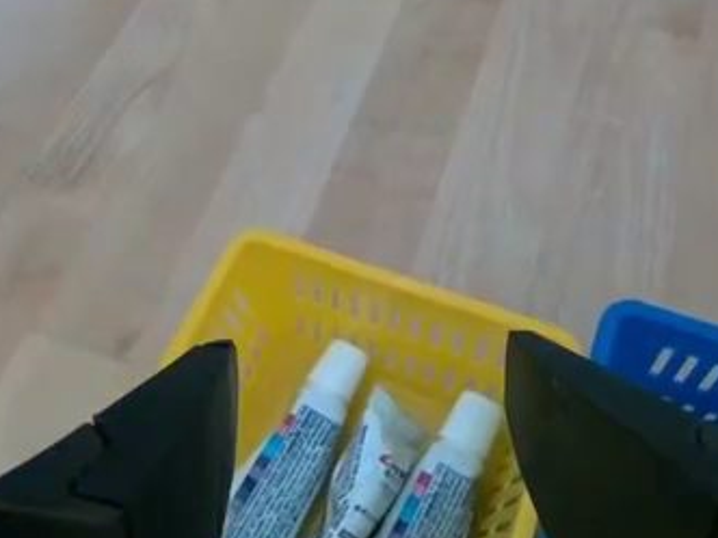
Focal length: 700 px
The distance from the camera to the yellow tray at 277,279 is 0.243 m.
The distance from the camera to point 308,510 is 0.230 m.
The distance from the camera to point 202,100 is 0.336 m.
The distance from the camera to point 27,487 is 0.060 m.
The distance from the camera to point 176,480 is 0.071 m.
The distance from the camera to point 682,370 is 0.212 m.
